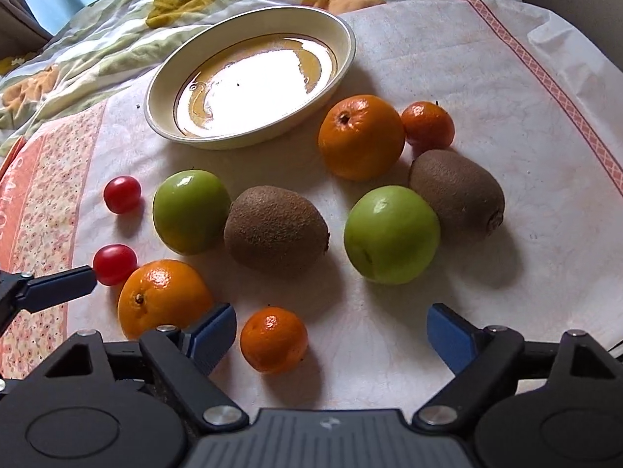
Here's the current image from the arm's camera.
A person stands across from the camera looking straight at it. To that person, is the orange @ (360, 135) on the right or left side of the apple?
Left
To wedge a folded napkin into the gap between the orange @ (360, 135) and the apple, which side of the apple should it go against, from the camera's view: right or left?
Right
